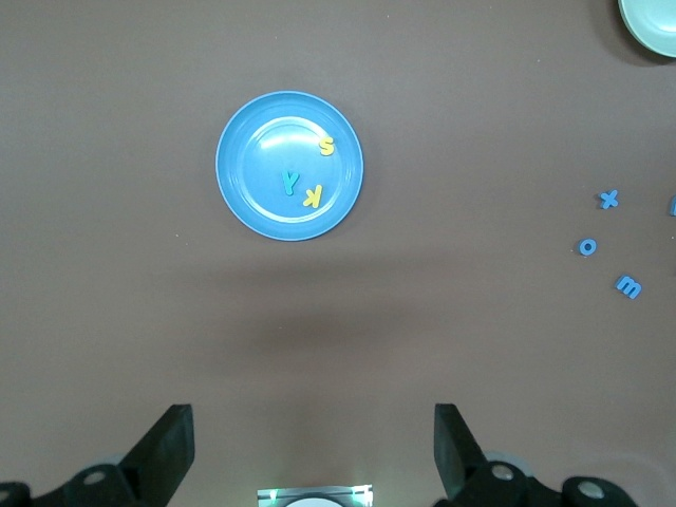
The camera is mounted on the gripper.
How far should the blue plate located at x=289, y=161 move left/right, up/down and forward/back, in the camera's frame, to reach where the yellow letter located at x=327, y=143 is? Roughly is fine.
Answer: 2 inches to the right, 1 inch up, 0 inches back
In terms of width, is the blue plate located at x=289, y=161 larger than 11 inches? Return a boolean.
Answer: false
